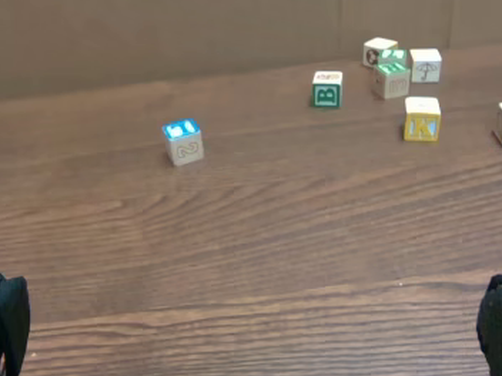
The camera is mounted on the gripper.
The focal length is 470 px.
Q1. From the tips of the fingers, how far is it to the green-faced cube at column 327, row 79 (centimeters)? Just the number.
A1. 43.2

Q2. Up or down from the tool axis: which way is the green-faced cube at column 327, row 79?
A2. down

